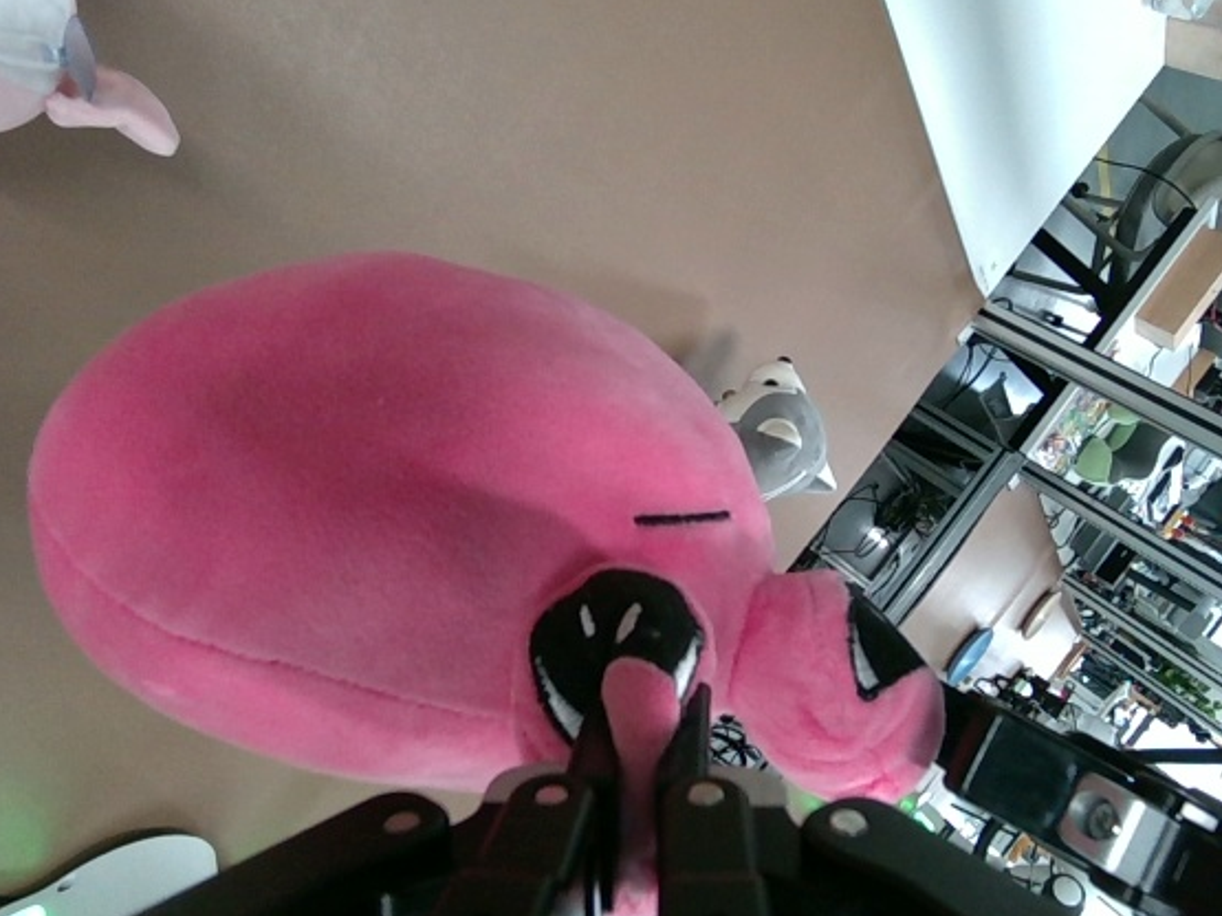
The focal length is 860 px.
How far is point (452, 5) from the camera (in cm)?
48.9
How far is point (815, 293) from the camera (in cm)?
88.4
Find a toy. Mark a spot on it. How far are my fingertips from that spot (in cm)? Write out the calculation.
Where the fingertips would meet: at (649, 763), depth ~ 16.4 cm
Toy: at (364, 496), depth ~ 16.6 cm
Forward = object depth - fingertip depth = 16.6 - 16.4 = 0.2 cm
Right of the fingertips ~ -5.6 cm
Down from the fingertips ~ -5.1 cm
Straight-line distance = sqrt(forward**2 + right**2 + down**2) = sqrt(0.2**2 + (-5.6)**2 + (-5.1)**2) = 7.6 cm
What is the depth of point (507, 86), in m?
0.539
